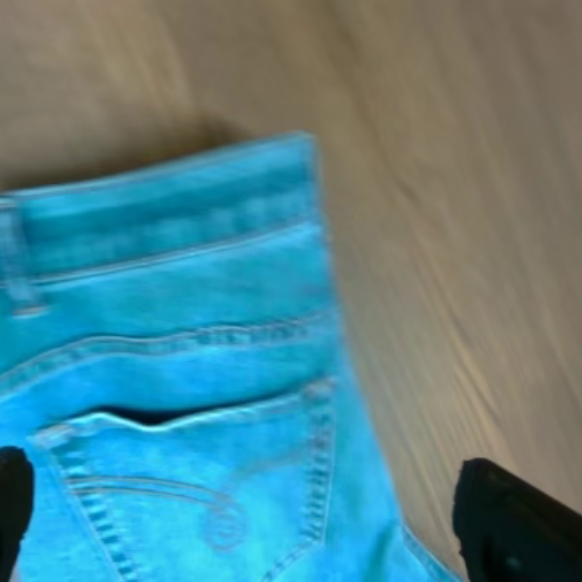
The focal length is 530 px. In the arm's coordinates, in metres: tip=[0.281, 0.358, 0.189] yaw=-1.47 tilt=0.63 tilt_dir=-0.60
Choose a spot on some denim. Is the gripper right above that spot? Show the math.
Denim: at (168, 390)
Spot straight below the gripper: (85, 359)
Gap right in the image ~ 0.045 m
Gap up in the image ~ -0.019 m
Image right, in the arm's axes = (cos(yaw), sin(yaw)) = (cos(-1.47), sin(-1.47)) = (0.101, -0.995)
Image up, in the arm's axes = (-sin(yaw), cos(yaw)) = (0.995, 0.101)
Move = gap right * image right + gap up * image up = 0.045 * (0.101, -0.995) + (-0.019) * (0.995, 0.101) = (-0.014, -0.047) m
New position = tip + move = (0.281, 0.358) + (-0.014, -0.047) = (0.267, 0.311) m
Distance to move = sqrt((-0.014)**2 + (-0.047)**2) = 0.049 m
Lined up (within 0.02 m)? 0.049 >= 0.02, so no
